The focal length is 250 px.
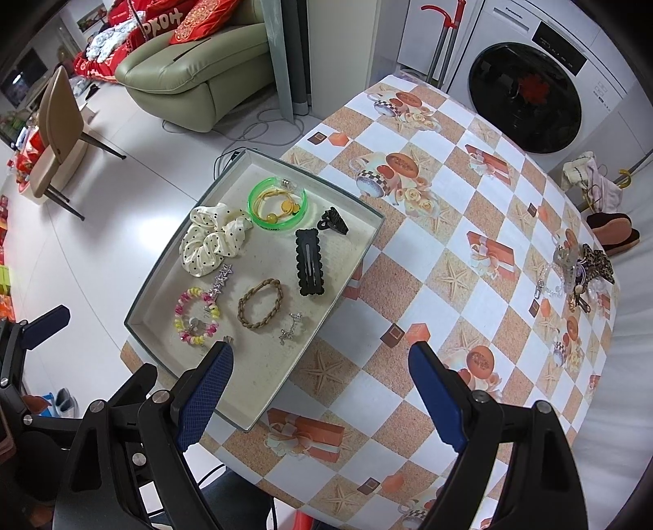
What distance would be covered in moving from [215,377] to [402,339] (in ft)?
0.801

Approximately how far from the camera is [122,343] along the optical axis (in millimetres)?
849

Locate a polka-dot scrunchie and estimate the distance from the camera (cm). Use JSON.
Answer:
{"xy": [212, 241], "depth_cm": 27.2}

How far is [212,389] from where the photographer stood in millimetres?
89

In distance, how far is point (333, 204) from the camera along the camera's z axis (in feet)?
1.061

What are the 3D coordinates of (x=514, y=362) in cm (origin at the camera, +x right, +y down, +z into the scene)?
(28.7, 12.5, 27.4)

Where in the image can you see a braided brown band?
[260,304]

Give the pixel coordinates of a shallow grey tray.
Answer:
(359, 249)

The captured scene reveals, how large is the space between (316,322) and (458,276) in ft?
0.649

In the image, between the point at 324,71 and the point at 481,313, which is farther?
the point at 324,71

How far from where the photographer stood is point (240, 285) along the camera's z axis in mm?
298

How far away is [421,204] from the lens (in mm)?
326

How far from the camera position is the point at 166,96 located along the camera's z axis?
717 millimetres

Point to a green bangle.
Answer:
(278, 208)

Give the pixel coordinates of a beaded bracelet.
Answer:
[197, 316]

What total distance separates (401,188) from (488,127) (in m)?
0.292

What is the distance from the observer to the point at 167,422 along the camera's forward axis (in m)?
0.061

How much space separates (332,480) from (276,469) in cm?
7.2

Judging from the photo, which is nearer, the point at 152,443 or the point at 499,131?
the point at 152,443

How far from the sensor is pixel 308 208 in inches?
12.64

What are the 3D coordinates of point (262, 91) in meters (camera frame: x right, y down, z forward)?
(-0.328, -1.069, 1.113)

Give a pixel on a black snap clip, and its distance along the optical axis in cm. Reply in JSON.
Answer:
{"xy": [310, 261], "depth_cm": 29.8}

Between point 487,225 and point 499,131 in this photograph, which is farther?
point 499,131
